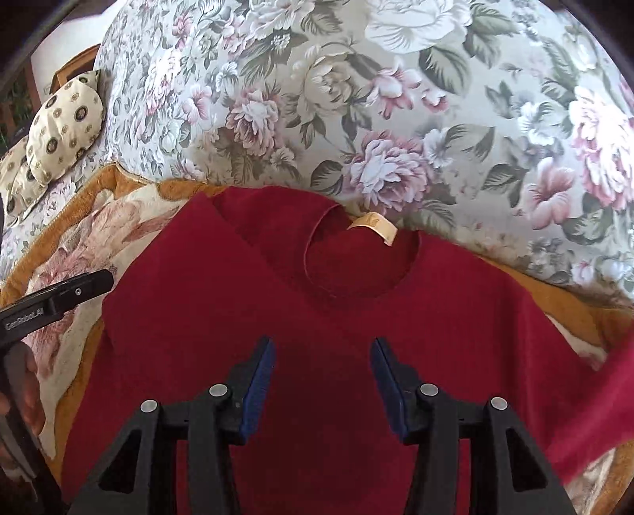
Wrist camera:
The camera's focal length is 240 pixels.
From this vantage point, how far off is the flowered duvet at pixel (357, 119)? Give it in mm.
177 millimeters from the camera.
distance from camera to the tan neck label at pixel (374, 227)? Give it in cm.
Close to 19.8 centimeters.
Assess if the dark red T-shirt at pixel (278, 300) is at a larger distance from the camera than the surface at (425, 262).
No.
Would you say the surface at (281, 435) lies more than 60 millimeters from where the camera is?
Yes.
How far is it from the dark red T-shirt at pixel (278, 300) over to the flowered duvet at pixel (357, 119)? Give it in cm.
Somewhere around 16.6 centimeters.
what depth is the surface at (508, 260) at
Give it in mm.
Depth: 184 millimeters.
